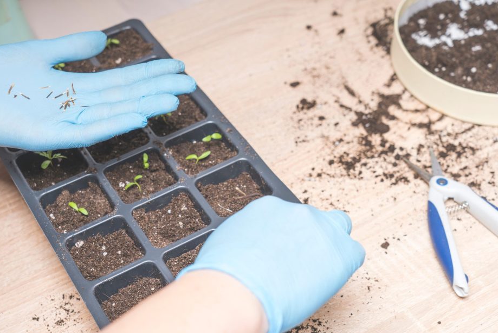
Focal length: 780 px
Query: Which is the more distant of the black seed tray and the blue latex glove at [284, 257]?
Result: The black seed tray.
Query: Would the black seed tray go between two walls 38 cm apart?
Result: Yes.
